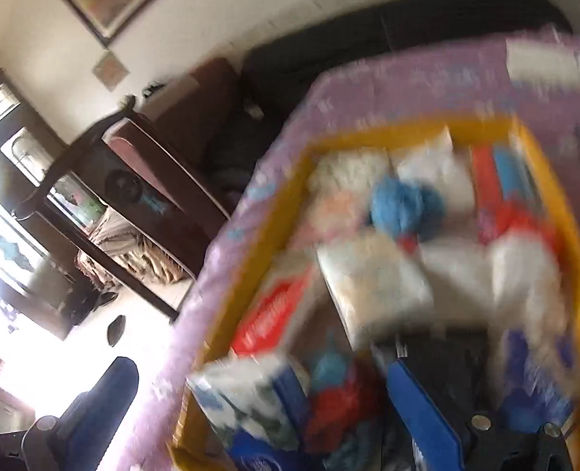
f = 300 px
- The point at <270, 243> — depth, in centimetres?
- I'd say 24.9 cm.
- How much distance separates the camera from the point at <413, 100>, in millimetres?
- Somewhere near 387 mm.
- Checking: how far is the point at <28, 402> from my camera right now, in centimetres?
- Looks like 163.1 cm.
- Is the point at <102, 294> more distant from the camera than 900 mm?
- Yes.
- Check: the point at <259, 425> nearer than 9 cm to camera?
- No.
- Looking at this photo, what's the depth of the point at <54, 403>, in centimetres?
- Looks like 151.6 cm.
